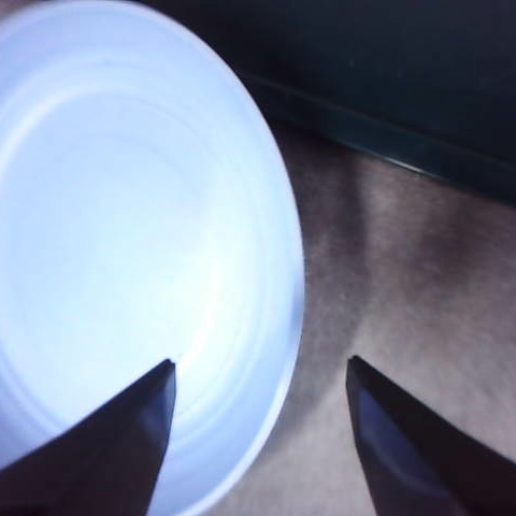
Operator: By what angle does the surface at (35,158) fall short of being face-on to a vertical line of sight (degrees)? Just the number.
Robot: 19
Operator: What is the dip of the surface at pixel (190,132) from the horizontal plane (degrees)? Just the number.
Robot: 19
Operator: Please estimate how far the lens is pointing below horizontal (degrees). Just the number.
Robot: 64
